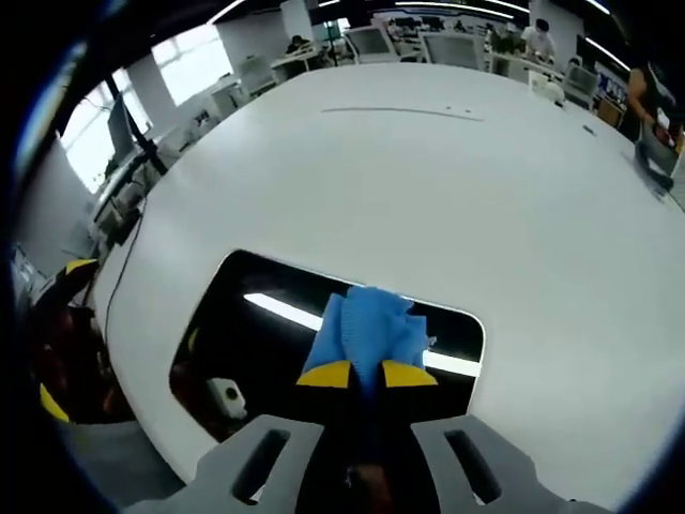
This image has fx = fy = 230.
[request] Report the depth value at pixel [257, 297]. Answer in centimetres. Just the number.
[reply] 16.5
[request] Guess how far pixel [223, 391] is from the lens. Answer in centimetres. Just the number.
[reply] 12.7
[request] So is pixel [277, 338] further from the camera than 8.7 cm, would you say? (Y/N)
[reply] Y
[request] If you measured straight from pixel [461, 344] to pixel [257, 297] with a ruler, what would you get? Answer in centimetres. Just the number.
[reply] 15.2
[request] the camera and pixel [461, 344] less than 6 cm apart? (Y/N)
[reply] N
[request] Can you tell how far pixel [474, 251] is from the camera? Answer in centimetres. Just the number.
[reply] 16.0
